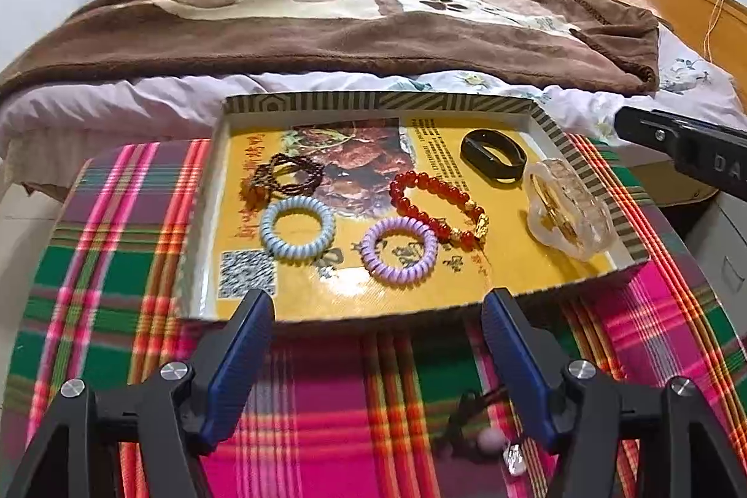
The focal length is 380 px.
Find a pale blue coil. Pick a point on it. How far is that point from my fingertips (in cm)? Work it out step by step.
Where the fingertips would meet: pixel (379, 293), depth: about 13.1 cm
Pale blue coil: pixel (280, 248), depth: about 24.5 cm
Forward = object depth - fingertip depth = 24.5 - 13.1 = 11.4 cm
Right of the fingertips: about -6.6 cm
Down from the fingertips: about 0.1 cm
Total distance = sqrt(forward^2 + right^2 + down^2) = sqrt(11.4^2 + (-6.6)^2 + 0.1^2) = 13.2 cm
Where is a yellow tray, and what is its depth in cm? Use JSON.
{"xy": [366, 137], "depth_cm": 35.6}
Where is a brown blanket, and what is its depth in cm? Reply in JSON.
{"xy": [236, 7], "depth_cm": 71.5}
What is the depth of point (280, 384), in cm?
18.7
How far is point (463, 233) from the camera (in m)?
0.271
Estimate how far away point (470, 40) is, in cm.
77.0
